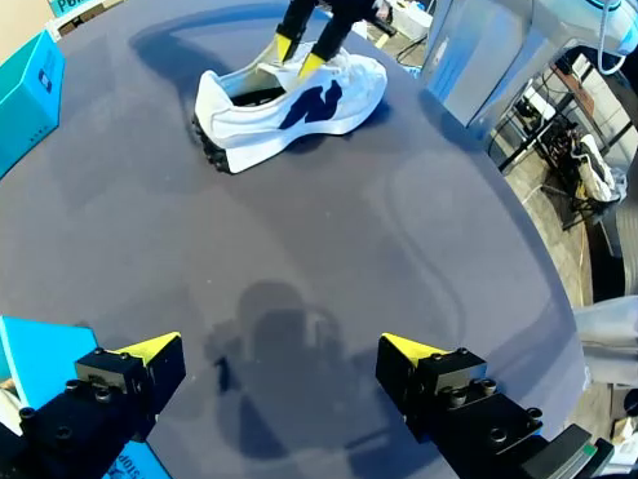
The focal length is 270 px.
Need depth of the surface at (394, 284) from the camera. Answer: ~30.2 cm
Tell me how far into the scene the surface at (375, 442) sits, measured from the camera. Answer: ~24.2 cm
Farther one, the surface at (193, 230) or the surface at (154, 403)? Answer: The surface at (193, 230)
Figure out whether the surface at (411, 254) or the surface at (314, 397) is nearer the camera. Answer: The surface at (314, 397)
